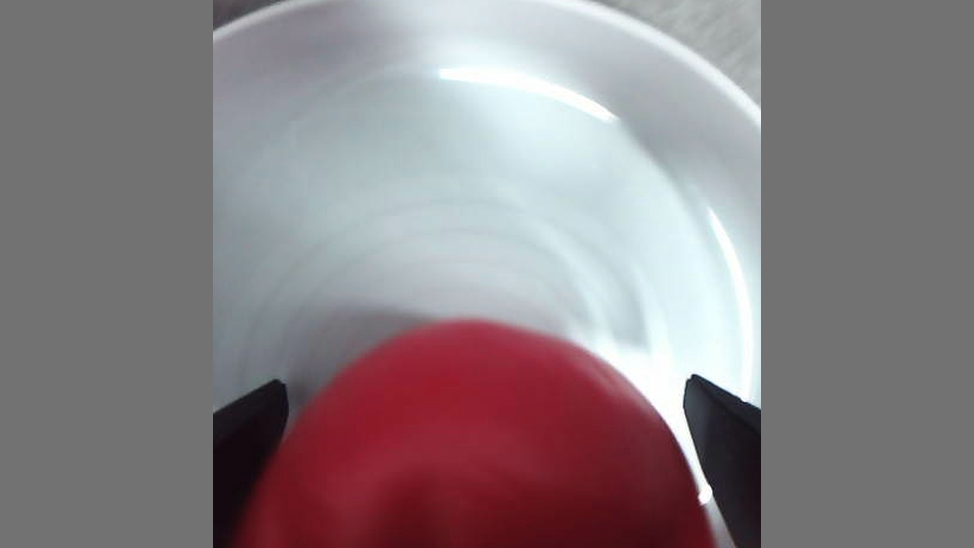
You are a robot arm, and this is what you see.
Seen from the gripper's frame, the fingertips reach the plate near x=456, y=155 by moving 0.8 cm left, 5.2 cm up and 1.5 cm forward.
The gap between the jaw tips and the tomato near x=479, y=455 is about 3.1 cm.
